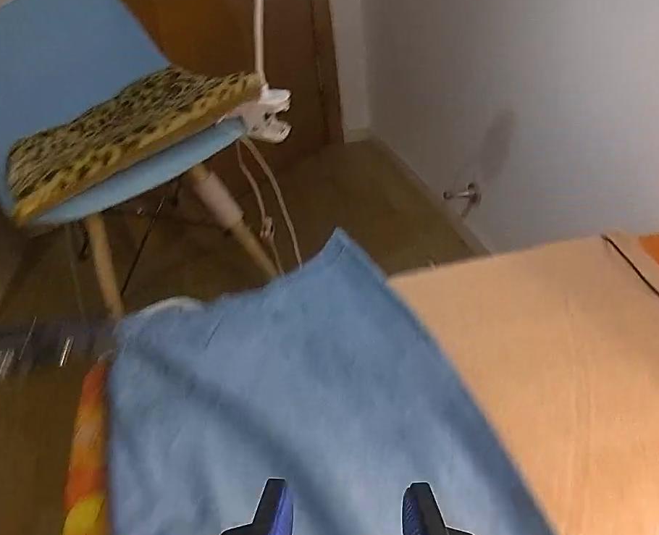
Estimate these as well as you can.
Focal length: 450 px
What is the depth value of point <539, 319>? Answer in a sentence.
The distance from the camera to point <539, 319> comes out to 33.1 cm.
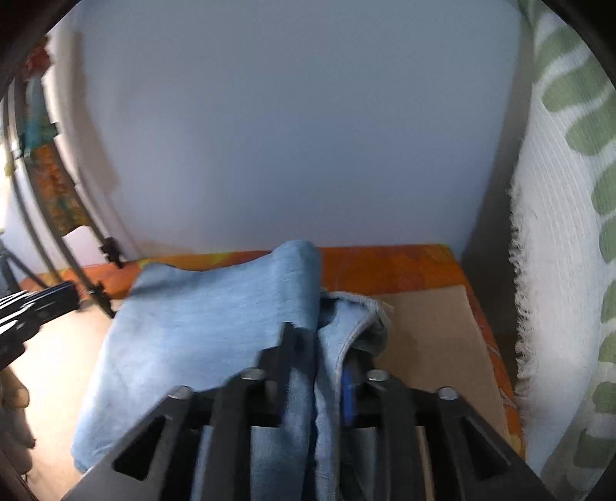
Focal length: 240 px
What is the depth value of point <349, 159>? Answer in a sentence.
The distance from the camera to point <349, 159> comes out to 19.5 cm.
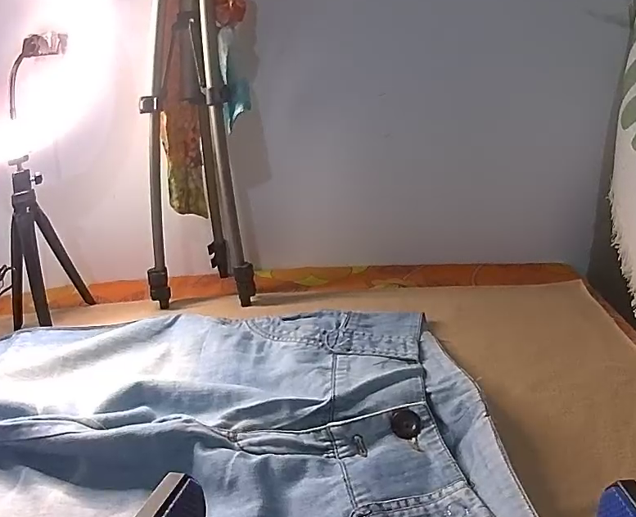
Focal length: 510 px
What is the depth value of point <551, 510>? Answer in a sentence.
The distance from the camera to point <551, 510> comes out to 27.1 cm.
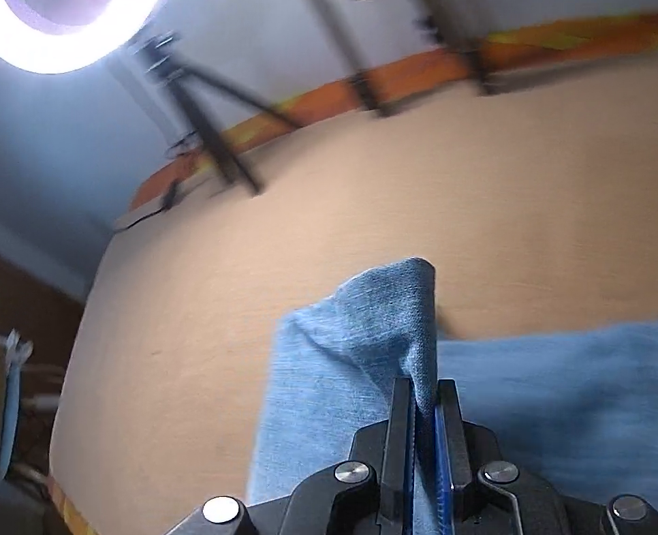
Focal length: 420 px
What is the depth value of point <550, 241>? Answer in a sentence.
The distance from the camera to point <550, 241> comes out to 22.4 cm.
